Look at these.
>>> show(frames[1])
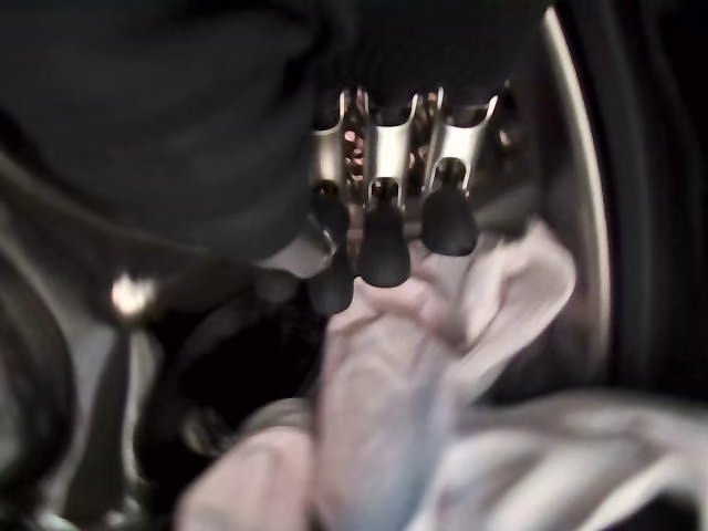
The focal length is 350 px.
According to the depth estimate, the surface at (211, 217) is 3 in from the camera.
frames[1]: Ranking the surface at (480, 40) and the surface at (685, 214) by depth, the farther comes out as the surface at (685, 214).
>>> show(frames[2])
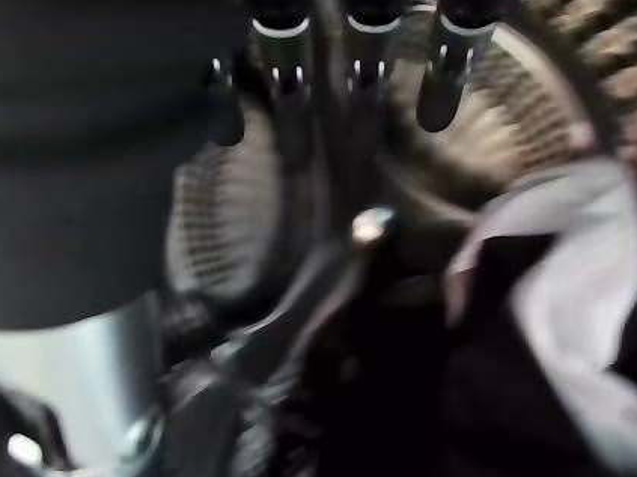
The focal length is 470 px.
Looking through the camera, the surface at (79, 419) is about 4 in away.
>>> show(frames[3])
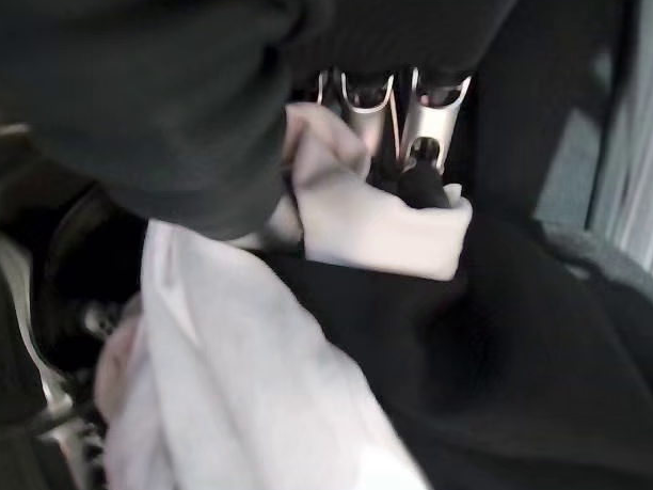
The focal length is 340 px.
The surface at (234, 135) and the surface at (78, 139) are 1 in apart.
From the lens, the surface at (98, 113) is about 2 in away.
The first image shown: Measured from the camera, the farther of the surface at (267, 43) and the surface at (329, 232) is the surface at (329, 232).
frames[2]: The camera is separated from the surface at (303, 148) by 6 in.
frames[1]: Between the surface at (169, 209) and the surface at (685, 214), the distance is 7 in.
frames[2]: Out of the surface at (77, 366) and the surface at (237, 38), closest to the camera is the surface at (237, 38).
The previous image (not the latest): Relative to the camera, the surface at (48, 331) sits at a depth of 3 in.
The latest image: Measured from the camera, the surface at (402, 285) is 3 in away.
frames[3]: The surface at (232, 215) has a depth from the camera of 3 in.
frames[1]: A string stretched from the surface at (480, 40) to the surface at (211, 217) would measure 2 in.
